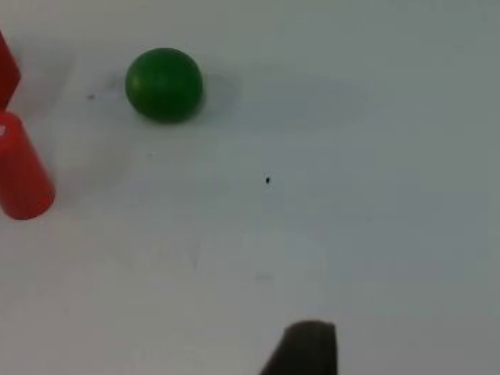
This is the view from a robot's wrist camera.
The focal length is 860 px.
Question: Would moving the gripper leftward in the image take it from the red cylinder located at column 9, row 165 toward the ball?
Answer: No.

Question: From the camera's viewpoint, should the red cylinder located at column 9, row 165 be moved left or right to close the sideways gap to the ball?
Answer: Right.

